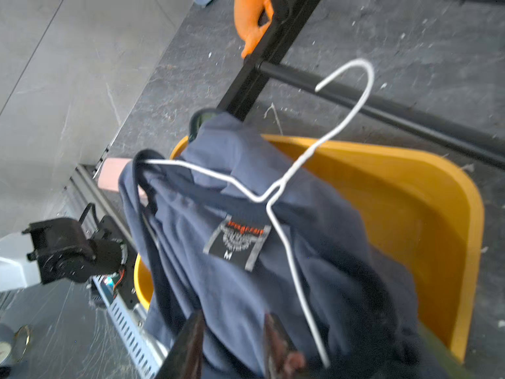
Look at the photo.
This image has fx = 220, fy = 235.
Aim at the orange toy at (245,26) image vertical direction:
up
L/R offset from the fingertips to the small yellow bin at (415,198):
right by 18.6 cm
the small yellow bin at (415,198) forward separation from fingertips along the tool axis:
14.3 cm
sideways move to the orange toy at (245,26):
right by 1.4 cm
